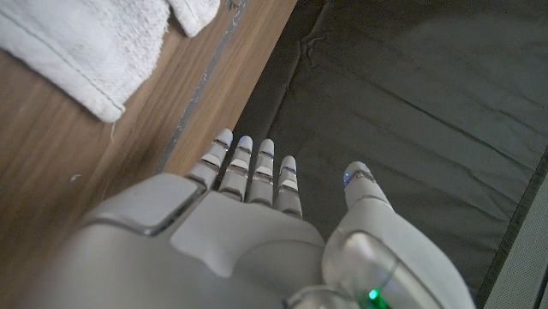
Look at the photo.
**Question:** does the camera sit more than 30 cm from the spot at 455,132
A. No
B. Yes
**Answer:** B.

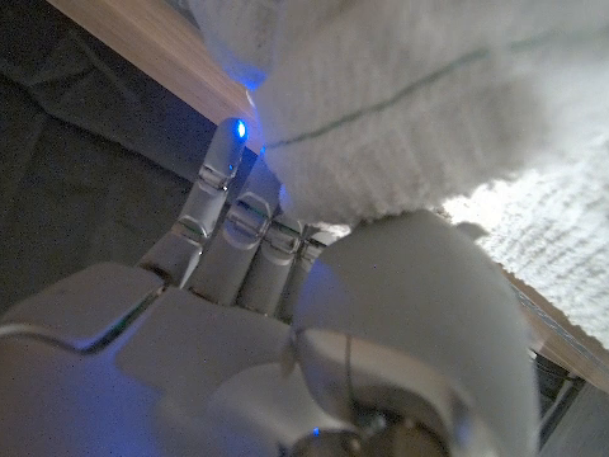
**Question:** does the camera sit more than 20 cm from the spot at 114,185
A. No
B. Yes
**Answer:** B.

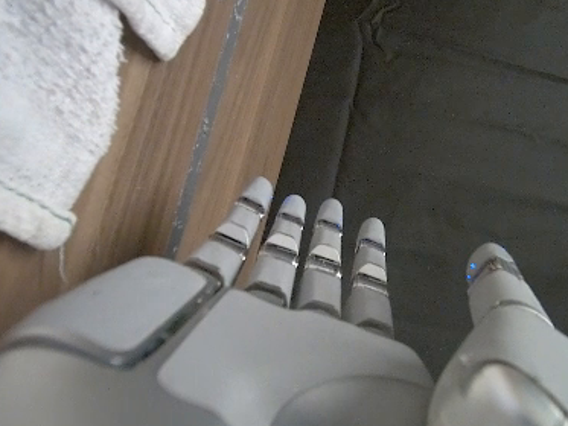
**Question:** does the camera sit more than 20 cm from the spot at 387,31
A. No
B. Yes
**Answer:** B.

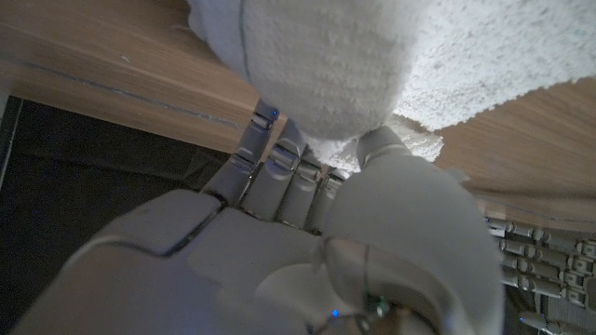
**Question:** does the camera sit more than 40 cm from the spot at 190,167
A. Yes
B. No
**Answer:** A.

